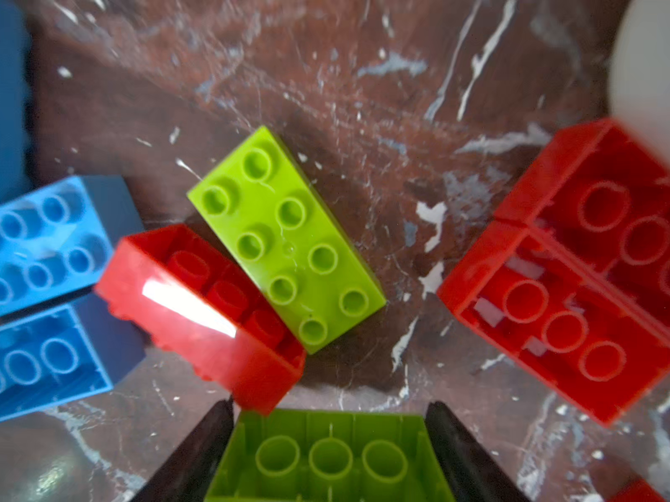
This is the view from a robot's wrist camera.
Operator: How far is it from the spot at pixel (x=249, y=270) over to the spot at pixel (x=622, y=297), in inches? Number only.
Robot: 4.4
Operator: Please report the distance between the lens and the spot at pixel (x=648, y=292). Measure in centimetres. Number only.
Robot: 9.0
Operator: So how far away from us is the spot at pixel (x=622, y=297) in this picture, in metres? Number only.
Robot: 0.085
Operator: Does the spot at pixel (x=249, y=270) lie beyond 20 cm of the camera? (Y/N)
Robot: N.
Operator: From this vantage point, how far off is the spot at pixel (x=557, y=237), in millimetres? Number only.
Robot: 95
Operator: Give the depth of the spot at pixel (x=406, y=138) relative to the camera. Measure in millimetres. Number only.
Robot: 99
